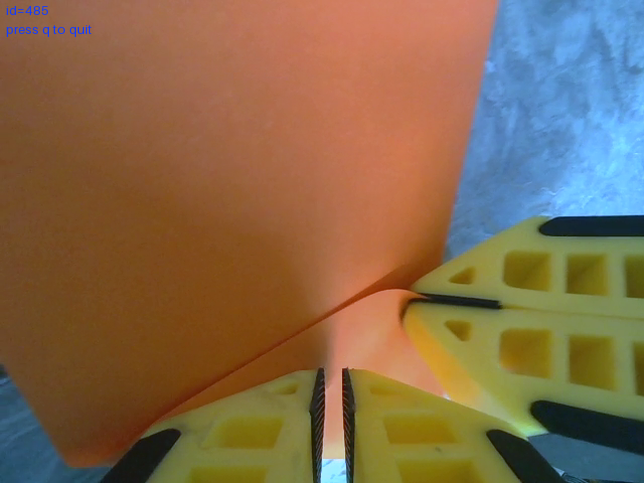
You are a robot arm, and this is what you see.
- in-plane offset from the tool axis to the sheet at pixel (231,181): left 1.6 centimeters, then up 5.4 centimeters
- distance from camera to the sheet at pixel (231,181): 6.0 centimeters
